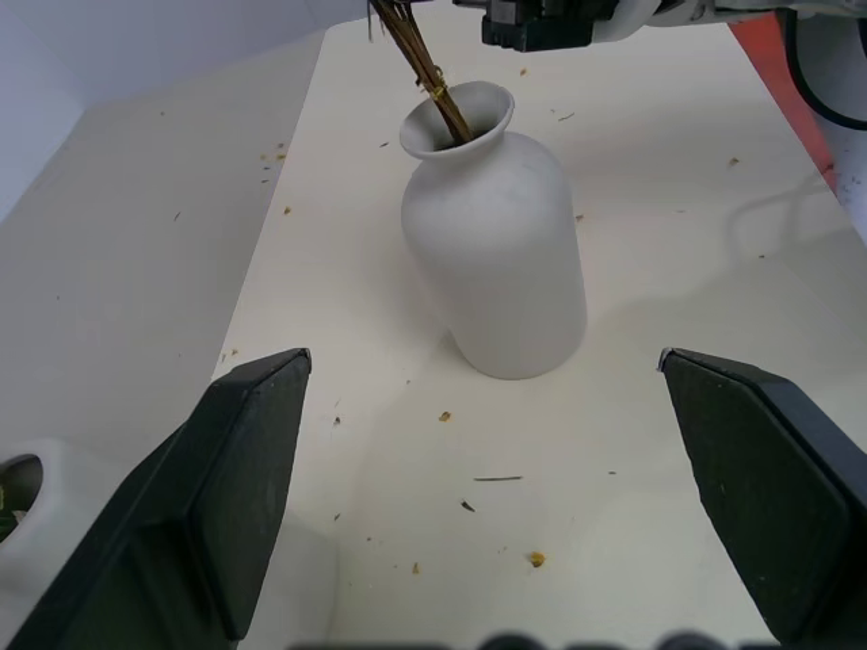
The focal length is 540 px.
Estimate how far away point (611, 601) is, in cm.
21.7
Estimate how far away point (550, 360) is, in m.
0.283
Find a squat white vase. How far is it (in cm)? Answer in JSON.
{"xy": [489, 217], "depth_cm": 21.3}
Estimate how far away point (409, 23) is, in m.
0.189
